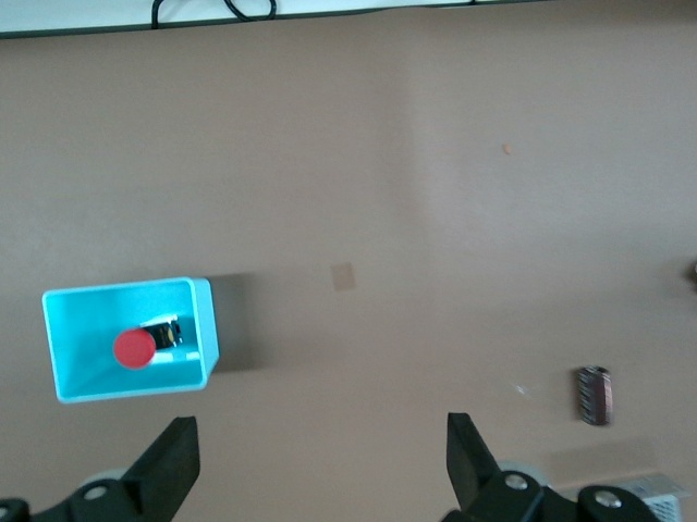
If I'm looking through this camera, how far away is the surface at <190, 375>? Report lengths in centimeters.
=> 43.1
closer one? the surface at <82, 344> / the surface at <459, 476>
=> surface at <459, 476>
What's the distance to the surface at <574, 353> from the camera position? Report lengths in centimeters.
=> 48.7
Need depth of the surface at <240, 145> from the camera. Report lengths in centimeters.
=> 46.1
